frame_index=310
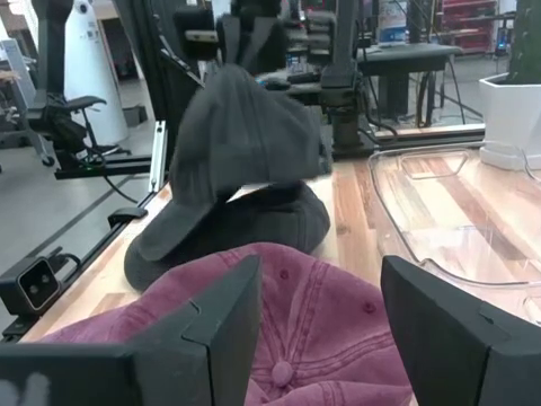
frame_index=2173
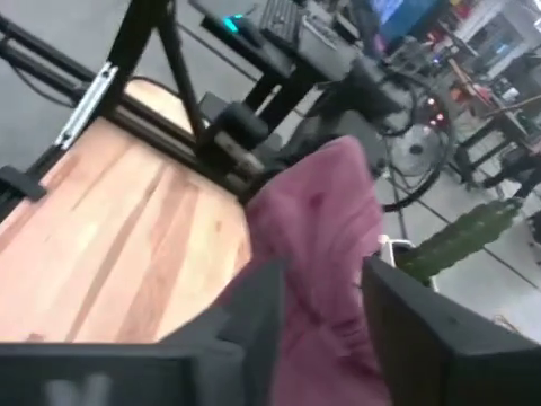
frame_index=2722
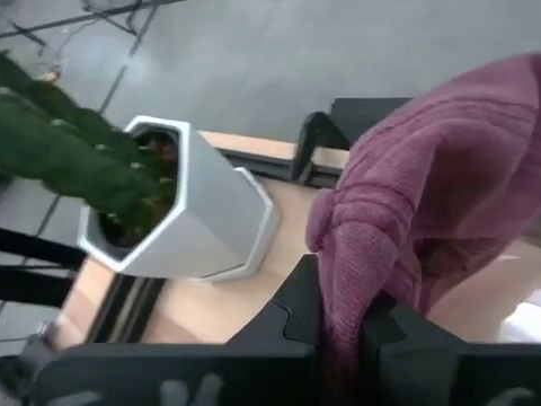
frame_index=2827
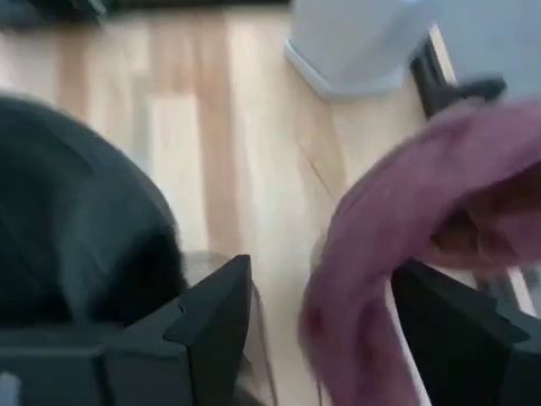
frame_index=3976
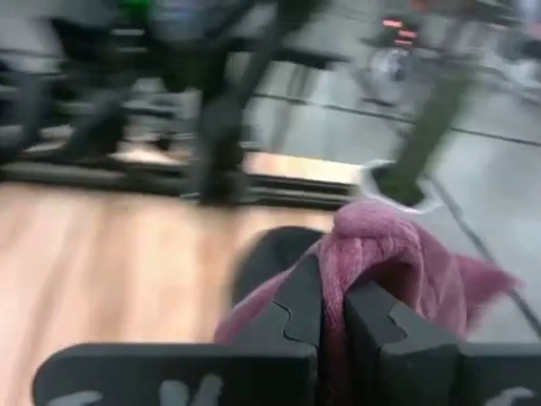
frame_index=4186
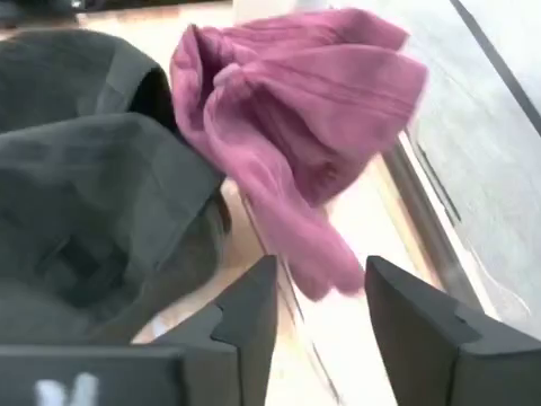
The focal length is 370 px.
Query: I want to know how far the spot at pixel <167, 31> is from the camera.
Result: 47.7 cm
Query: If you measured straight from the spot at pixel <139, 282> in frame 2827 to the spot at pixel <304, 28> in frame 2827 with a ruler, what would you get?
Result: 26.2 cm
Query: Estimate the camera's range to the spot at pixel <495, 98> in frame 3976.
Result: 439.1 cm
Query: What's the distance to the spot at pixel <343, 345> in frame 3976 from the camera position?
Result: 7.7 cm
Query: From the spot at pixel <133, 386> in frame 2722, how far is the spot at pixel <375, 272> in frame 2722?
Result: 5.3 cm
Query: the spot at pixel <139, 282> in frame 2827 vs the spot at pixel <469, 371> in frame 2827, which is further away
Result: the spot at pixel <139, 282> in frame 2827
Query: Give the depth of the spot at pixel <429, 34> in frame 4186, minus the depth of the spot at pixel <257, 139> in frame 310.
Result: 147.8 cm
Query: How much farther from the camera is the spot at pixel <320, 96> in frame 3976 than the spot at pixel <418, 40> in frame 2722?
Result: 186.0 cm
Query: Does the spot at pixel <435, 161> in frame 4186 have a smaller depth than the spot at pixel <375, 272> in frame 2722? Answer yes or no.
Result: no
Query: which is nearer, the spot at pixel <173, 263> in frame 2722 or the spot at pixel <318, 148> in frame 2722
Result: the spot at pixel <173, 263> in frame 2722
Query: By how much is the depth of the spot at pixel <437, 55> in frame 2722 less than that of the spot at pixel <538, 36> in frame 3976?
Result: 274.5 cm
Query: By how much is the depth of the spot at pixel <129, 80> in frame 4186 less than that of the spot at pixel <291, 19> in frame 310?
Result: 17.1 cm
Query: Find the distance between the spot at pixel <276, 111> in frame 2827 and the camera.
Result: 35.6 cm
